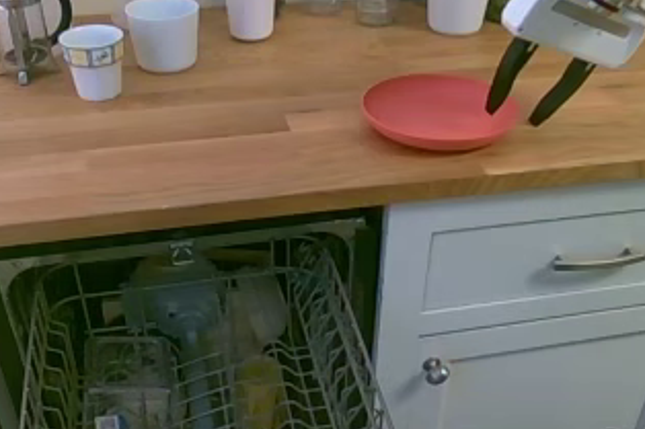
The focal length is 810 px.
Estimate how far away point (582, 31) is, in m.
0.911
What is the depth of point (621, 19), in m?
0.924
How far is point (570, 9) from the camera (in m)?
0.883
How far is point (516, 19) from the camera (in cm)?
86.9
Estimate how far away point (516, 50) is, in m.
0.918
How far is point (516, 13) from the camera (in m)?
0.870
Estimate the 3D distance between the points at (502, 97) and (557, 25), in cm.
9.9
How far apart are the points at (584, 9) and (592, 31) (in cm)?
3.6
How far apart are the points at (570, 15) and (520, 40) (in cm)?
5.6
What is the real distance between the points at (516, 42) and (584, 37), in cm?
7.9
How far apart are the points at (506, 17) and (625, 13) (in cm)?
14.5
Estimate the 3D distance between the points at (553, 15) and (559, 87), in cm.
12.9
